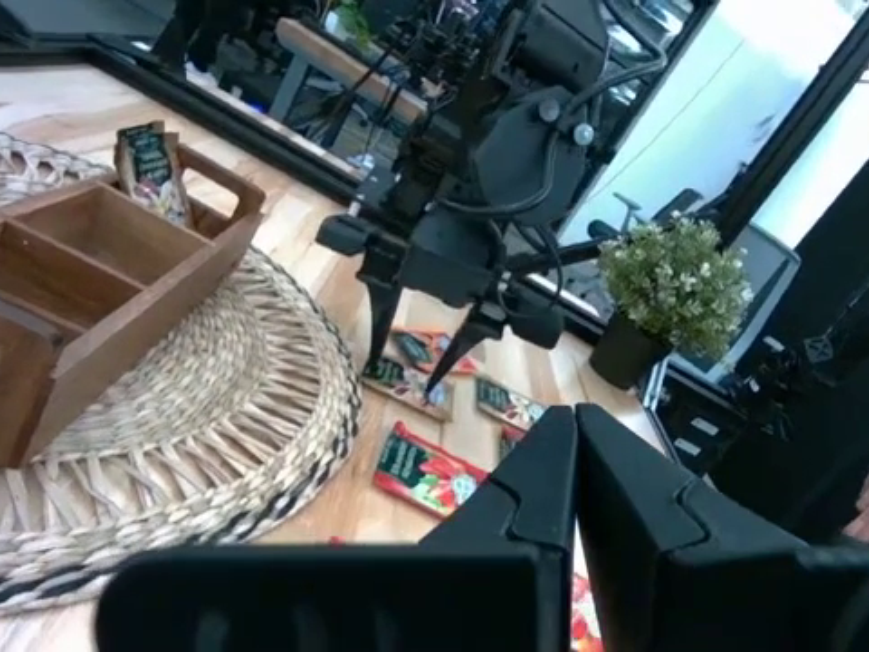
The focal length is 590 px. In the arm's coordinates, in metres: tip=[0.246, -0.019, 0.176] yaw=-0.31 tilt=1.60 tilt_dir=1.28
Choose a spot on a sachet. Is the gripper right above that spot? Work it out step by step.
Sachet: at (397, 370)
Spot straight below the gripper: below the picture
Offset right in the picture ~ -0.028 m
Offset up in the picture ~ 0.334 m
Picture right, in the arm's axes = (cos(yaw), sin(yaw)) = (cos(-0.31), sin(-0.31)) = (0.952, -0.305)
Picture up, in the arm's axes = (-sin(yaw), cos(yaw)) = (0.305, 0.952)
Move = offset right * picture right + offset up * picture up = -0.028 * (0.952, -0.305) + 0.334 * (0.305, 0.952) = (0.075, 0.327) m
Target = tip + move = (0.246, -0.019) + (0.075, 0.327) = (0.321, 0.308) m
Length of the move = sqrt(0.075**2 + 0.327**2) = 0.335 m
Lined up (within 0.02 m)? 0.335 >= 0.02, so no
